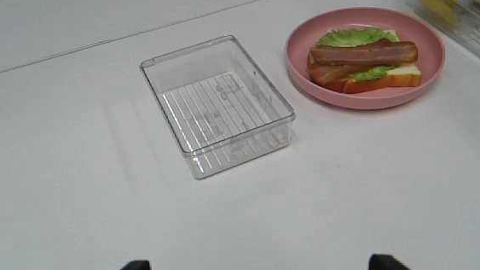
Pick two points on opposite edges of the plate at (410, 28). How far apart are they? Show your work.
True span ~ 20.5 cm
Edges: (286, 58), (444, 58)
Span in pixels = 444 - 286 = 158 px
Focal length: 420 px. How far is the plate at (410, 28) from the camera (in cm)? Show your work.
Distance from the camera = focal length * true span / span in pixels = 420 * 20.5 / 158 = 54.5 cm
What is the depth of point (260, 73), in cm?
51.9
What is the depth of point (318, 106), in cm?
54.5
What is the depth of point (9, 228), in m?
0.45
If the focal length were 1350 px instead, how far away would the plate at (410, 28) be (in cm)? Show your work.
Distance from the camera = focal length * true span / span in pixels = 1350 * 20.5 / 158 = 175.2 cm
